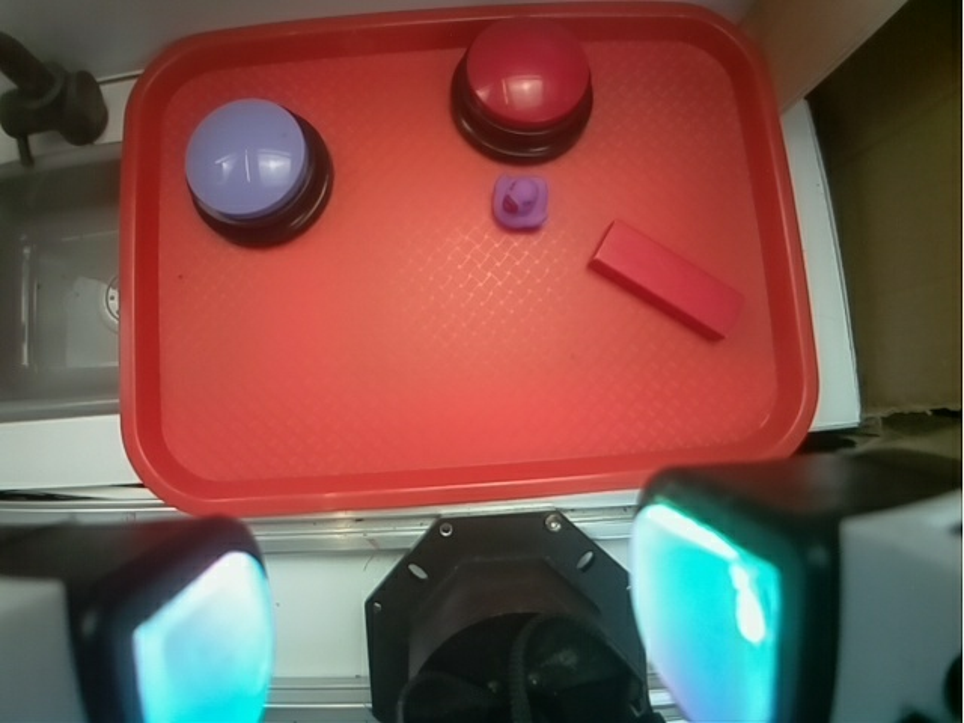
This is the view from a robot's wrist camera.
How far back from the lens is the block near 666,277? approx. 293 millimeters
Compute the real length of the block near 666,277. approx. 96 millimeters
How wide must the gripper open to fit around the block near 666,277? approx. 34 millimeters
